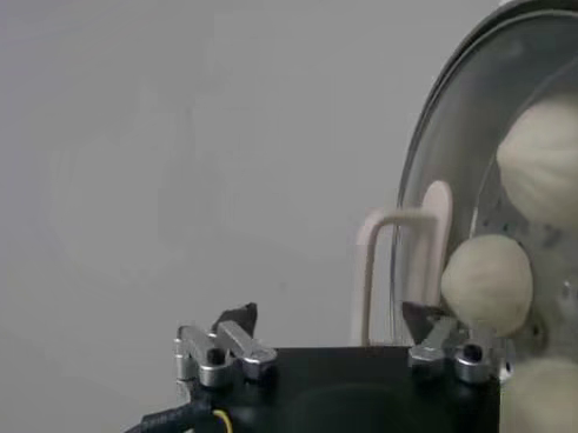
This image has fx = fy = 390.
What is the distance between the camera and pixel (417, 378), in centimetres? 15.1cm
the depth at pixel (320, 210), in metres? 0.529m
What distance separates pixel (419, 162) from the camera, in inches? 12.4in
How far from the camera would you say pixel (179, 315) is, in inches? 21.2in
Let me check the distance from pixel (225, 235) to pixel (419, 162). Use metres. 0.300m
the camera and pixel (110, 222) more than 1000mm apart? No
